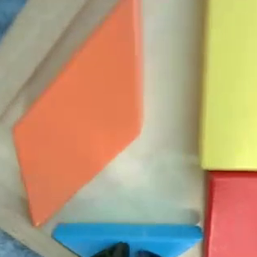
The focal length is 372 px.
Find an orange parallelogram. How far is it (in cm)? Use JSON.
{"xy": [82, 122], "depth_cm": 10.7}
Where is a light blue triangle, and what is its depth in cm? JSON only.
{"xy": [125, 235], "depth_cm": 12.7}
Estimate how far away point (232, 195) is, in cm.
11.7
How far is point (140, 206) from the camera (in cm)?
12.6
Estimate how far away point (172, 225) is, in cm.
12.9
